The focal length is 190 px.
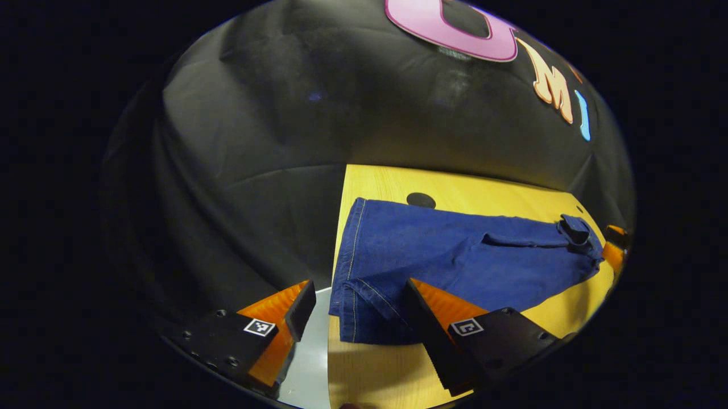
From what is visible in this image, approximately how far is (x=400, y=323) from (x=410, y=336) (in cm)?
1.7

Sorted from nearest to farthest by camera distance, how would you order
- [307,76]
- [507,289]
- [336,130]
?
1. [507,289]
2. [307,76]
3. [336,130]

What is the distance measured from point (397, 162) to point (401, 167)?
0.03 metres

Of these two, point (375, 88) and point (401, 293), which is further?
point (375, 88)

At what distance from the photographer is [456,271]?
18.4 cm

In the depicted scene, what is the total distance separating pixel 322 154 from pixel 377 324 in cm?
34.3

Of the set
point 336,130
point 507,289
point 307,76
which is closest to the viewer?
point 507,289

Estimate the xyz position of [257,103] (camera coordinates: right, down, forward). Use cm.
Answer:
(-19.4, -21.8, 23.8)

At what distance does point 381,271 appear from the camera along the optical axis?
18.5 centimetres

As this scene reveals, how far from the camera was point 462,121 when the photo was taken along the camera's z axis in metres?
0.29

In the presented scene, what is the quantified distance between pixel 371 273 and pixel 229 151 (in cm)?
37.1

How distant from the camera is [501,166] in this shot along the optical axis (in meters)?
0.37

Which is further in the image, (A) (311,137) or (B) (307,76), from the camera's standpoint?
(A) (311,137)

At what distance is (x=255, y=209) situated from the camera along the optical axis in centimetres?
40.7

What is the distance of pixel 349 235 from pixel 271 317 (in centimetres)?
16.1

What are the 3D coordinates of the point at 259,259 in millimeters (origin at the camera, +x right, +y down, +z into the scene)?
(-322, 180, 473)

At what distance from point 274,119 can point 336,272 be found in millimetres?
313

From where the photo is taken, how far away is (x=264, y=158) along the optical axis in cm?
32.5

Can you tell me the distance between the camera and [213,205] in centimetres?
33.6

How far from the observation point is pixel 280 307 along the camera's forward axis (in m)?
0.09

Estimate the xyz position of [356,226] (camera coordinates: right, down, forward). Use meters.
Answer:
(-0.010, 0.030, 0.244)

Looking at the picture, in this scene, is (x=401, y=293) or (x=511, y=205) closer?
(x=401, y=293)

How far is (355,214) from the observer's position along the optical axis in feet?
0.87
